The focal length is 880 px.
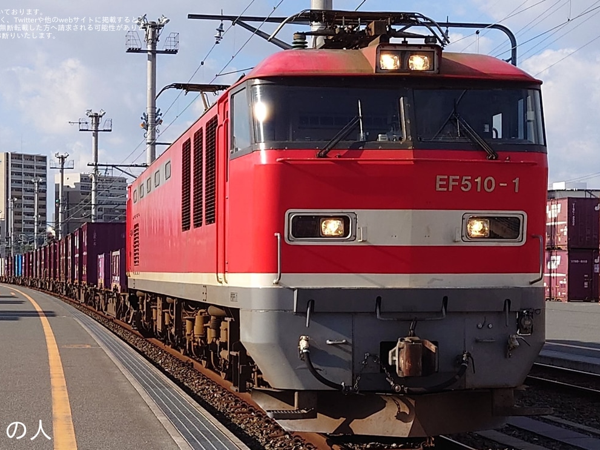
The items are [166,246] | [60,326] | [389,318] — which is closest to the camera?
[389,318]

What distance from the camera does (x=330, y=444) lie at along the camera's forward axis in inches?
324

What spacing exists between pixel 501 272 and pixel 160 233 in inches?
281

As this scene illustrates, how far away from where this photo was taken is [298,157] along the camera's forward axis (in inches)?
297

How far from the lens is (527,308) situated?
771 centimetres

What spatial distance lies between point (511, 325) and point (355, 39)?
321 centimetres

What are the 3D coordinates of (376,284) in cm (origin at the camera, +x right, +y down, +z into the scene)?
(65, 51, 748)

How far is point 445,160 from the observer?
25.0 ft

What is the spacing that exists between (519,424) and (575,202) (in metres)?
29.0

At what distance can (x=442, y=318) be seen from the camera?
7.48 meters

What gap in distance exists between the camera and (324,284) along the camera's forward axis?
7453mm

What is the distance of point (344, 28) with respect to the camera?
9052 mm

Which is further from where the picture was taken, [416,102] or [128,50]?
[128,50]

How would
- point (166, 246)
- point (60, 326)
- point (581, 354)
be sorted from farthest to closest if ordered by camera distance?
point (60, 326) > point (581, 354) > point (166, 246)

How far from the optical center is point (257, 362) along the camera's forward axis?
769 centimetres

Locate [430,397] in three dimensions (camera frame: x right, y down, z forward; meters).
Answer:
(1.12, 1.49, 7.59)

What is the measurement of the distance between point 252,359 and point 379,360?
5.53 ft

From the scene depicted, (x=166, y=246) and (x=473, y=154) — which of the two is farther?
(x=166, y=246)

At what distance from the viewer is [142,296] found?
740 inches

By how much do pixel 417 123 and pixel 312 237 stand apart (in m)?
1.36

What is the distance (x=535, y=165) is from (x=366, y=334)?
217cm

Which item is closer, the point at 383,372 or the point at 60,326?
the point at 383,372

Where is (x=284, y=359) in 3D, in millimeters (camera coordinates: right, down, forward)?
(-134, 1140, 7441)
